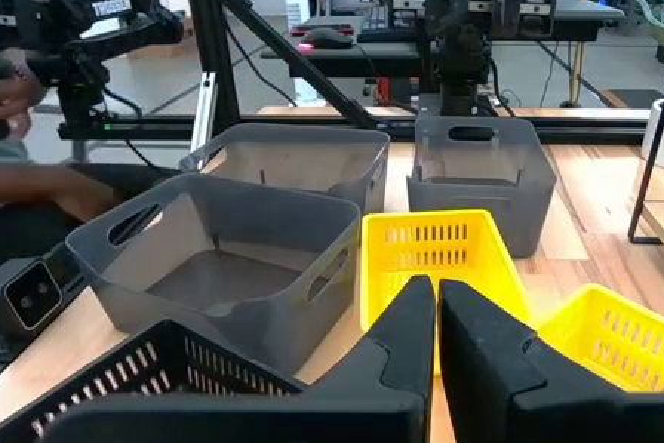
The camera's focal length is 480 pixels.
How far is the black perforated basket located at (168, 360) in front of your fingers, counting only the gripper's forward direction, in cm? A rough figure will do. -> 16 cm in the pointing direction.
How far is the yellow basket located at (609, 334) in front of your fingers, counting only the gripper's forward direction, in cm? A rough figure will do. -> 19 cm in the pointing direction.
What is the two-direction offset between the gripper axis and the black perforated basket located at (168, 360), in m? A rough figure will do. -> It's 0.16 m to the left and 0.14 m down.
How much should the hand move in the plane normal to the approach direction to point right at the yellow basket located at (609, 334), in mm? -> The in-plane displacement from the gripper axis to the yellow basket located at (609, 334) amounts to 140 mm to the right and 144 mm down.
